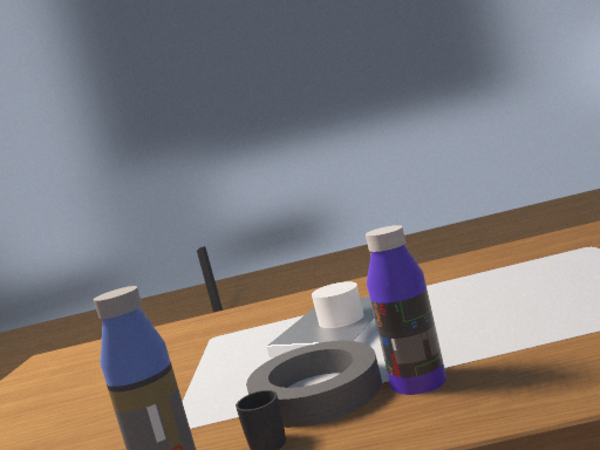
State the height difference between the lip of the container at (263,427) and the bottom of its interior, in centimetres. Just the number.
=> 2.9
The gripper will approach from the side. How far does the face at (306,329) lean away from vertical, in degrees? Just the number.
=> 90
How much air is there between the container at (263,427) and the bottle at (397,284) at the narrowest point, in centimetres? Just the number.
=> 9.5
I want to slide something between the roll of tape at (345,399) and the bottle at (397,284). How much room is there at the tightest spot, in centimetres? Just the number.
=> 0.8
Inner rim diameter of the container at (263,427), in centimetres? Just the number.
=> 2.9
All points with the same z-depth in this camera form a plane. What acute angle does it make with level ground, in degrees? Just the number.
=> 82
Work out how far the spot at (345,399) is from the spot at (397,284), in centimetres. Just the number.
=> 9.9
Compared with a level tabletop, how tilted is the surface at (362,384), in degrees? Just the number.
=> 90
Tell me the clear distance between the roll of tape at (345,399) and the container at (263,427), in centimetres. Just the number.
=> 0.8
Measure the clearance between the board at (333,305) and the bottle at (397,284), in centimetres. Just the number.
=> 8.1
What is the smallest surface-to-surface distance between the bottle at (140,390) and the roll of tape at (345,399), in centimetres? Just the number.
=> 6.4
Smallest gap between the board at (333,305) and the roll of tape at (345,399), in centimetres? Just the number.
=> 2.4
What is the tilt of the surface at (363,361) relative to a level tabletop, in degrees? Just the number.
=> 1
